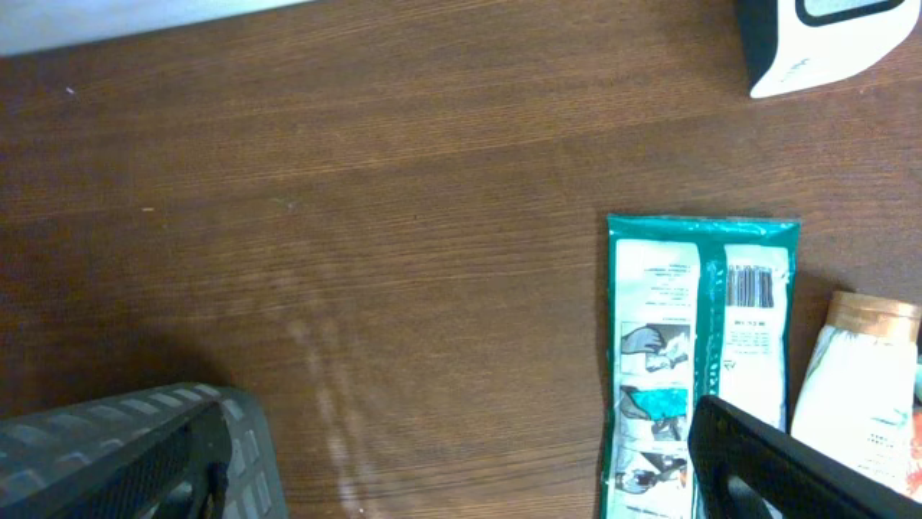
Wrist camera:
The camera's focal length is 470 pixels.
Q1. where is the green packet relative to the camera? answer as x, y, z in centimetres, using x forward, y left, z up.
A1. (34.6, -17.8, -0.8)

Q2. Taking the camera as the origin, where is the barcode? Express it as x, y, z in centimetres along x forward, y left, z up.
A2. (34.5, -21.1, -1.4)

